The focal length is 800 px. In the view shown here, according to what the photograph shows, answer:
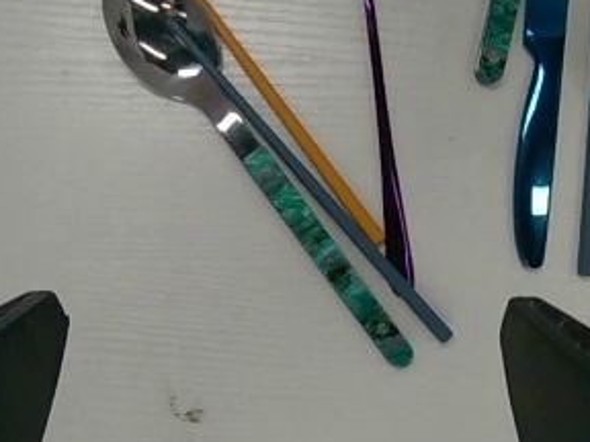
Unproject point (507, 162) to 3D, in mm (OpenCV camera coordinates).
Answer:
(95, -26, 357)

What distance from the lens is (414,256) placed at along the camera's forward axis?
35.6 cm

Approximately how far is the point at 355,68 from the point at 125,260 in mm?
133

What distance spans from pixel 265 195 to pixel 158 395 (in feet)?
0.329

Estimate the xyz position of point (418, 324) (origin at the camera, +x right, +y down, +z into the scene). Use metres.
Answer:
(0.055, 0.046, 0.355)

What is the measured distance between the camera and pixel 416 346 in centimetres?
35.5

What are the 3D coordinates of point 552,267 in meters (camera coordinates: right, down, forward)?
(0.115, 0.021, 0.356)

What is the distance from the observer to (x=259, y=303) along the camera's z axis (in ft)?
1.167

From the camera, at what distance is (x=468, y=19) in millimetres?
360

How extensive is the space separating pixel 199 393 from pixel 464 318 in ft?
0.399

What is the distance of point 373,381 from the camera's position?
354 mm

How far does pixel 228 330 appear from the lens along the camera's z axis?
13.99 inches

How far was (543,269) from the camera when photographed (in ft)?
1.167

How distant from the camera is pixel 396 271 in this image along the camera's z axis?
351 mm

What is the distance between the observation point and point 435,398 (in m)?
0.354

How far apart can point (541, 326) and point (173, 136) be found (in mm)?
256

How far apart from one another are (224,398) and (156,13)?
0.168 metres

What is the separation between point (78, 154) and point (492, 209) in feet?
0.611
